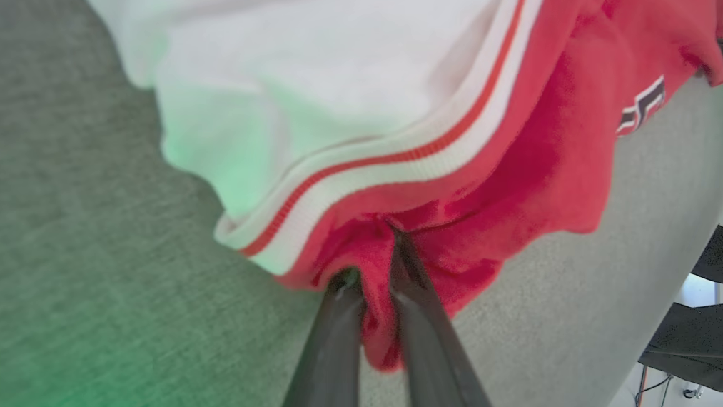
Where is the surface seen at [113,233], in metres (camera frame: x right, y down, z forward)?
(-0.054, 0.006, 0.078)

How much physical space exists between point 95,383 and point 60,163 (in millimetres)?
48

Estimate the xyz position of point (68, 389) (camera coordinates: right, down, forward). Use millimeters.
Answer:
(-63, 40, 77)

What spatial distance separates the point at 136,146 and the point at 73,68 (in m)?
0.020

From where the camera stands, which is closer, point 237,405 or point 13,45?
point 13,45

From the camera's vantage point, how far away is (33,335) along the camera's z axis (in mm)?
73

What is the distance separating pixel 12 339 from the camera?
0.071 meters

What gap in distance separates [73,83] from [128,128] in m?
0.013

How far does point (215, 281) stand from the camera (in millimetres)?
89

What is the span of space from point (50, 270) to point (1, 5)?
54mm

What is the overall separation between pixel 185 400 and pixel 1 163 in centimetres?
6.5

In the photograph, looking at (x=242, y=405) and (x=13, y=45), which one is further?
(x=242, y=405)

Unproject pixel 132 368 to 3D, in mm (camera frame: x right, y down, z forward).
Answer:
(-52, 37, 82)

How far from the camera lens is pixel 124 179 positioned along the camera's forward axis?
0.078 meters

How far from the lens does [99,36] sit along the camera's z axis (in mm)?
74

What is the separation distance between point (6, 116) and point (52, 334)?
0.149 ft

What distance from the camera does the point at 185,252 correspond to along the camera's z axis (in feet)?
0.279

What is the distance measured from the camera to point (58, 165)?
0.238ft

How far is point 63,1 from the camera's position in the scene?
0.070m

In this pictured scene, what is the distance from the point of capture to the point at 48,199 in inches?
2.84
